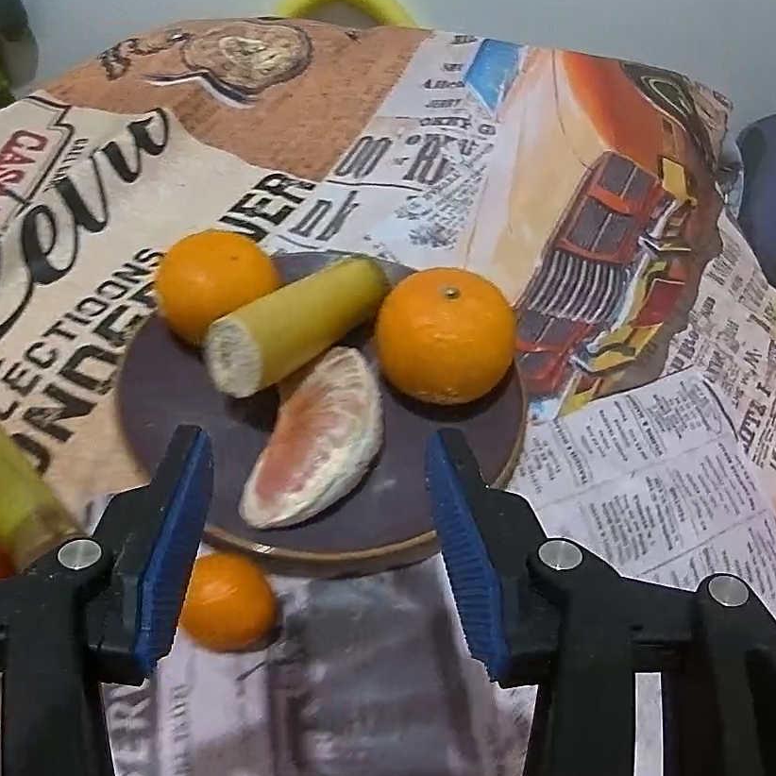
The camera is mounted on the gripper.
**Question:** How wide should I open the fingers to get around the peeled pomelo segment at column 318, row 454?
**Answer:** approx. 4.4 cm

**Question:** Tell me the distance from the viewpoint to the dark plate at column 380, row 527.
**Answer:** approx. 21.4 cm

**Question:** Need depth of the peeled pomelo segment at column 318, row 454 from the camera.
**Answer:** approx. 22.9 cm

